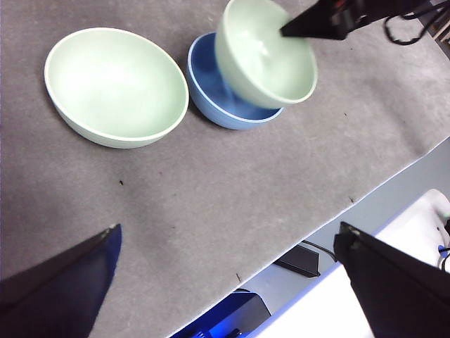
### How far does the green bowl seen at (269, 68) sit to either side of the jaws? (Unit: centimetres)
5.4 right

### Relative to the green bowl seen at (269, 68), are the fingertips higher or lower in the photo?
lower

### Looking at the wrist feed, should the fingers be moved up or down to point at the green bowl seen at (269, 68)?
up

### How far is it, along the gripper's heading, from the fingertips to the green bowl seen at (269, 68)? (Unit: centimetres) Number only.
34.7

